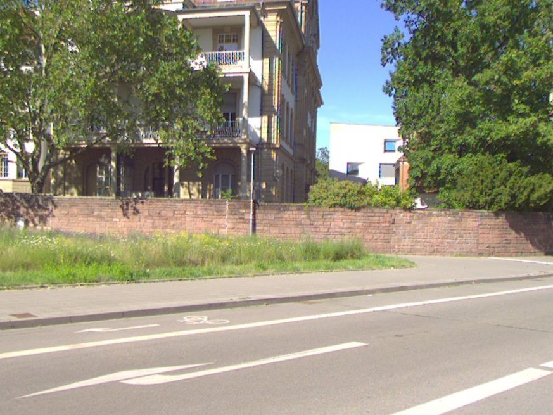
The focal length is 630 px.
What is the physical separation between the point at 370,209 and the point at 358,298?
1727 centimetres

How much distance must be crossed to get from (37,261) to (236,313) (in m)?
5.76

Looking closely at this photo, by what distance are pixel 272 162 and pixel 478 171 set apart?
13.7 metres

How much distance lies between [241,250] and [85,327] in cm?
1051

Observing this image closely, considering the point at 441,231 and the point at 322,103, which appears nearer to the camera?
the point at 441,231

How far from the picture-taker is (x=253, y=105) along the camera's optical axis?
141ft

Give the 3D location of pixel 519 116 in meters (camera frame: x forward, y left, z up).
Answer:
(35.18, -12.53, 4.55)

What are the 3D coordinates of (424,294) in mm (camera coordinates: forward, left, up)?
(15357, -3419, -1976)

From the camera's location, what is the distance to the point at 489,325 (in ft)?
34.4

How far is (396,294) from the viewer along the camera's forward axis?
15070 millimetres

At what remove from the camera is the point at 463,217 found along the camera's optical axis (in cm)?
3302

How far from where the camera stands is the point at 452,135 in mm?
36840

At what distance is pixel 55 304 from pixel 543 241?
31.7m

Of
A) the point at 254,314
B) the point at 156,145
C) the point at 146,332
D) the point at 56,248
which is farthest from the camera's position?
the point at 156,145

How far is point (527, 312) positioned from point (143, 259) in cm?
911

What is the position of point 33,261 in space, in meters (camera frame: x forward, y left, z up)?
(14.00, 5.66, -1.22)

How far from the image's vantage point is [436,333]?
953cm

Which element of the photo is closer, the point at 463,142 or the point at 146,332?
the point at 146,332

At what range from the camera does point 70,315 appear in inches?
376

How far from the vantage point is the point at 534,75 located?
109ft

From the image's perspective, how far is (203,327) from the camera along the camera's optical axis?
9414 millimetres

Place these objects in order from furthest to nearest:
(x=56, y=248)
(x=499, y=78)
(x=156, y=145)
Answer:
(x=156, y=145) → (x=499, y=78) → (x=56, y=248)

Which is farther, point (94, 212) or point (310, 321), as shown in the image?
point (94, 212)
